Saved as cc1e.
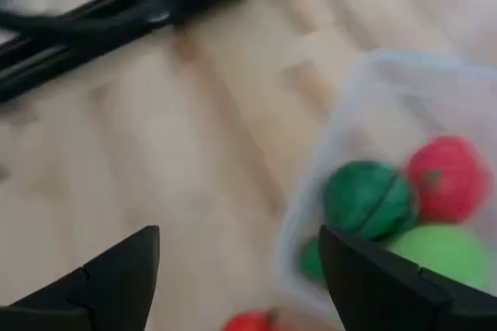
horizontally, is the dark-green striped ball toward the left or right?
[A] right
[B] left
[A]
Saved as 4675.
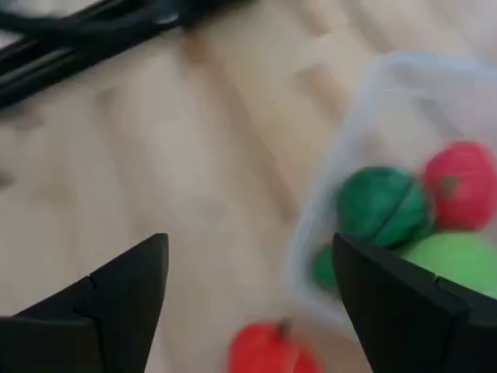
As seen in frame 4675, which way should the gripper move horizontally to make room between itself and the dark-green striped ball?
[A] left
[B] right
[A]
